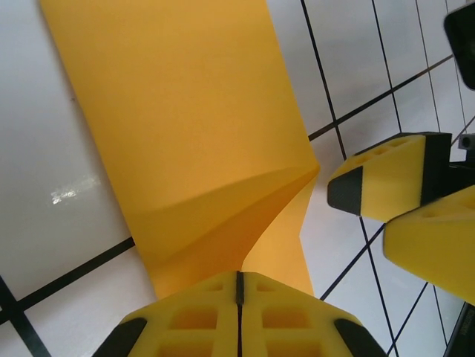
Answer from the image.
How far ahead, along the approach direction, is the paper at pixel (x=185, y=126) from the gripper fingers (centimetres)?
The gripper's remaining advance to be level with the paper at pixel (x=185, y=126) is 5.9 cm.

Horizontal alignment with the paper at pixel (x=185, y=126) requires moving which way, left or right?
Relative to my fingers, the paper at pixel (x=185, y=126) is on my left.

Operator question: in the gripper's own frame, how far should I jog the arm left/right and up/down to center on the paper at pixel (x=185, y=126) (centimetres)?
To line the gripper up with the paper at pixel (x=185, y=126) in its own frame, it should move 2.4 cm left and 3.5 cm up.

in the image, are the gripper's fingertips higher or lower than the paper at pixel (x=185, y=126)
In the image, the gripper's fingertips appear lower than the paper at pixel (x=185, y=126).

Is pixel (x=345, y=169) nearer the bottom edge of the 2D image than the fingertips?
No.

